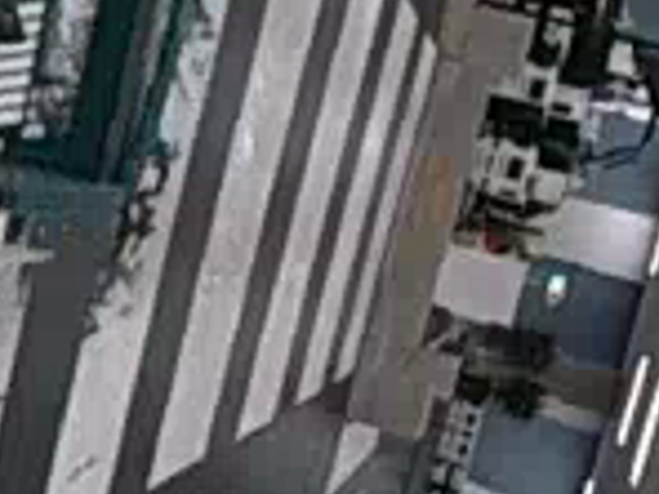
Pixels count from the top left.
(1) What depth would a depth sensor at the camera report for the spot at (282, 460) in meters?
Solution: 5.2 m
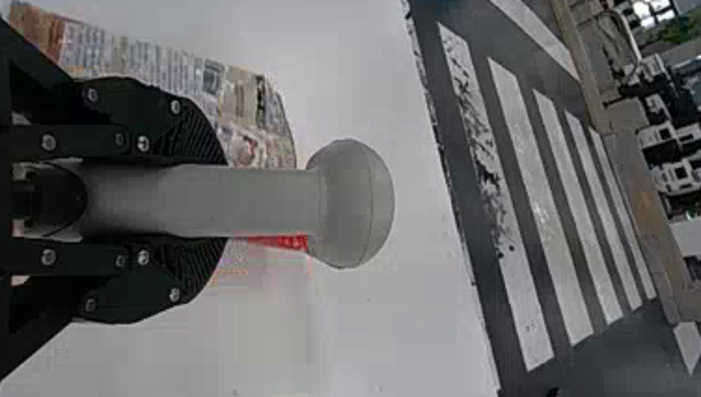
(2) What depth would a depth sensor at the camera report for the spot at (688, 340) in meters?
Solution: 5.7 m
